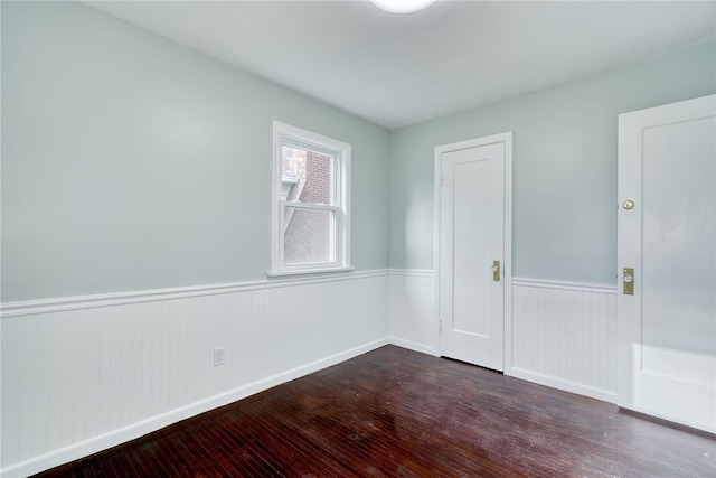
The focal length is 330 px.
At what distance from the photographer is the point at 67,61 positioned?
1865 mm

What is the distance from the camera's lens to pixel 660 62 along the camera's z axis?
2414mm

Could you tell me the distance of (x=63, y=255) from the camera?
1856mm

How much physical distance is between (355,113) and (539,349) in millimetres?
2906

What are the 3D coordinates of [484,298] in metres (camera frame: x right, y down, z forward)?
(1.26, 0.59, 3.27)

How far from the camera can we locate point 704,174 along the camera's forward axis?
2195 millimetres

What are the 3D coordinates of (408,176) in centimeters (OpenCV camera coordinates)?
(60, -74, 388)

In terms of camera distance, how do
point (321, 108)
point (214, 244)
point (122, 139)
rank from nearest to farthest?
1. point (122, 139)
2. point (214, 244)
3. point (321, 108)

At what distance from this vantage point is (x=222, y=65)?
2.51 metres

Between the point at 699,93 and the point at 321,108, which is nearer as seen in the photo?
the point at 699,93

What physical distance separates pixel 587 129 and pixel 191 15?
119 inches

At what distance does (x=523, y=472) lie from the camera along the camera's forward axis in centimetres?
177

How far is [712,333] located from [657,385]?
1.63ft

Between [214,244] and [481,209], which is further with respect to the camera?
[481,209]

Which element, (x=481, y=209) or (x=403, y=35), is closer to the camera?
(x=403, y=35)

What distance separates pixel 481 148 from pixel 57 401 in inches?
146

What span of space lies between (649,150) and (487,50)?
138 cm

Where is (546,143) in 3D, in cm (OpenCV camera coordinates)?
(167, -84, 293)

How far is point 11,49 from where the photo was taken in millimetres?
1704

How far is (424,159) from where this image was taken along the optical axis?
12.3ft

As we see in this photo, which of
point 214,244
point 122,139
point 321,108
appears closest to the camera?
point 122,139

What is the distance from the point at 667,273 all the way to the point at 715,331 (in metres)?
0.43

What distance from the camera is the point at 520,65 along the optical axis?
2.53 metres
